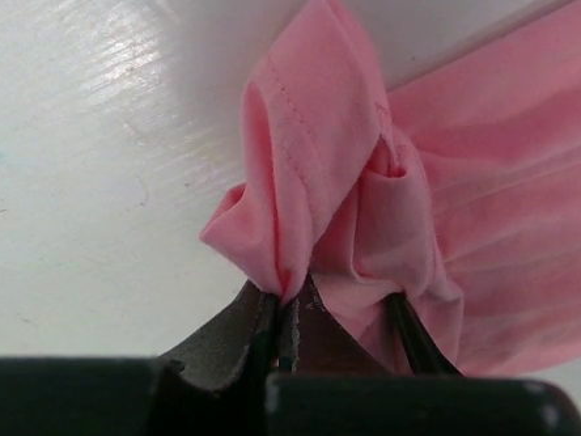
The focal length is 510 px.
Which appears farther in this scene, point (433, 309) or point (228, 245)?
point (433, 309)

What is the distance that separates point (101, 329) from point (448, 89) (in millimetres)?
157

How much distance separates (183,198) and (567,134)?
11.4 cm

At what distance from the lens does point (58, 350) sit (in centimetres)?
21.3

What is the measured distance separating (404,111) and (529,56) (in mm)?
35

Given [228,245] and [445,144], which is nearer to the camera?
[228,245]

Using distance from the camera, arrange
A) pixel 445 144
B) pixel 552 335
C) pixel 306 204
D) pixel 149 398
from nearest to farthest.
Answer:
pixel 149 398
pixel 306 204
pixel 445 144
pixel 552 335

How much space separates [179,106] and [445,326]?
0.138m

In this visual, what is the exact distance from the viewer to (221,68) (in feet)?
0.416

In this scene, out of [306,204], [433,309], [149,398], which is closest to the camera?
[149,398]

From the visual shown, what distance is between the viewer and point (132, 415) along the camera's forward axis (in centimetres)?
3.3

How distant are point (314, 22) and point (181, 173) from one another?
0.060m

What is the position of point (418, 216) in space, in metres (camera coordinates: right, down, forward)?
(0.037, 0.000, 0.146)

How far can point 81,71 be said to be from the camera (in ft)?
0.407

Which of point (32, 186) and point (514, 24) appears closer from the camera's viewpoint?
point (514, 24)

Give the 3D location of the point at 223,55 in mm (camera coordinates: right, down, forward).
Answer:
(-16, -39, 124)

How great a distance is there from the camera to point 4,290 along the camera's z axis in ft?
0.594

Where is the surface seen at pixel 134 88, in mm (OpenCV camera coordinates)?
(-39, -32, 128)

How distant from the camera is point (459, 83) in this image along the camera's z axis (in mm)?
135

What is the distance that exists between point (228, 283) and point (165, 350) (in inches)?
2.09

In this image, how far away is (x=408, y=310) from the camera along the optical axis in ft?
0.552

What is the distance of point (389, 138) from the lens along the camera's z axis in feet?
0.440

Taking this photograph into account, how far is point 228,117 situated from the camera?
0.138 m
